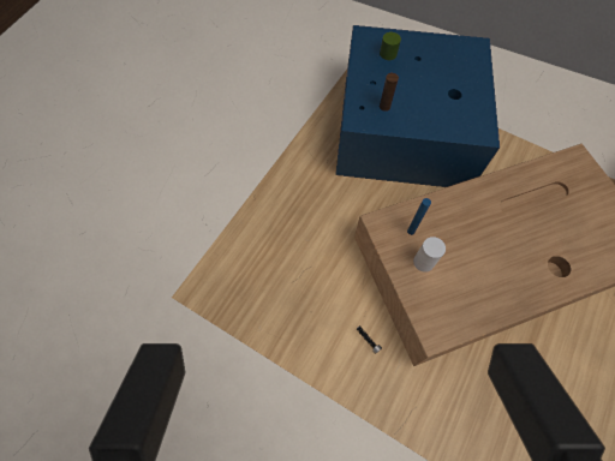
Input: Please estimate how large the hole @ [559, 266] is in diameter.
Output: 0.7 inches
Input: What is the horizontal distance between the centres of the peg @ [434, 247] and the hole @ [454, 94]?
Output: 5.9 inches
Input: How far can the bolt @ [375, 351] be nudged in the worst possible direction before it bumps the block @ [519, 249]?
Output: 0.7 inches
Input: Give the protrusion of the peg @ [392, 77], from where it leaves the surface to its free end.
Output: 1.3 inches
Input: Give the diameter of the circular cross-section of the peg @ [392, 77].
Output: 0.4 inches
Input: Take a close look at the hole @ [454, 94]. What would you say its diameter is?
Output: 0.5 inches
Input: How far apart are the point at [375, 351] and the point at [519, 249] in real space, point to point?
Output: 5.4 inches
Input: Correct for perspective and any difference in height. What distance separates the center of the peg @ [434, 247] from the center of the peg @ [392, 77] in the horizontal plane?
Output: 5.2 inches
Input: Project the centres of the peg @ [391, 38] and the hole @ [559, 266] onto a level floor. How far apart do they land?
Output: 9.0 inches
